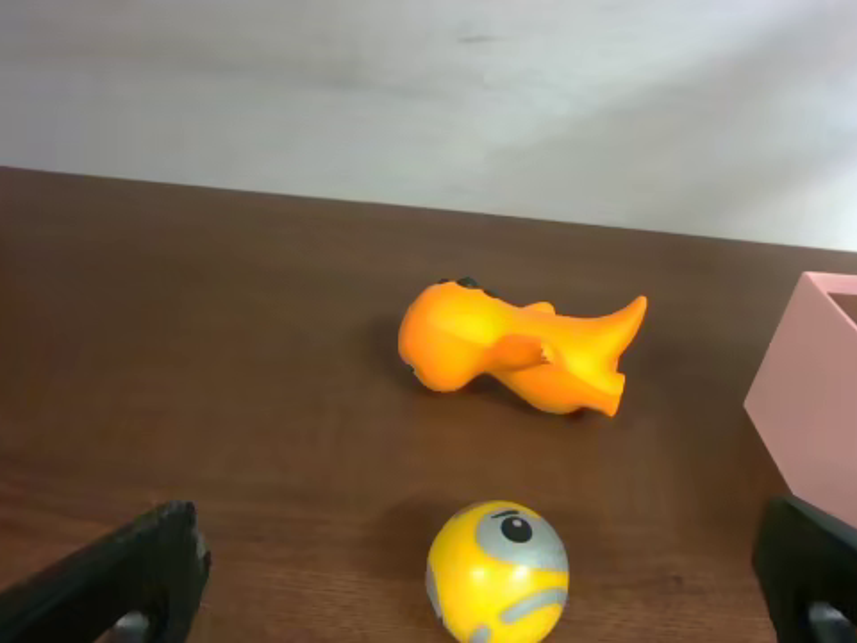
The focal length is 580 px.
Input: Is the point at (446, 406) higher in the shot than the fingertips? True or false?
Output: True
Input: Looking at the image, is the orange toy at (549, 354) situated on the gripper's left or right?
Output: Right
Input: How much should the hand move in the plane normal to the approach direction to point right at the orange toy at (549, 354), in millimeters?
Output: 34 millimeters to the right and 85 millimeters down
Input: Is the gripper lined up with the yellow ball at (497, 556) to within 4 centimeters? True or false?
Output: False
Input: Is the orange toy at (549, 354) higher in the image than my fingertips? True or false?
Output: True
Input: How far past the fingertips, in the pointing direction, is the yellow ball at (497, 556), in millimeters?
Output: ~87 millimeters
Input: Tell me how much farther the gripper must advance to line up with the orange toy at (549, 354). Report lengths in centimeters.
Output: ~21.0 centimeters
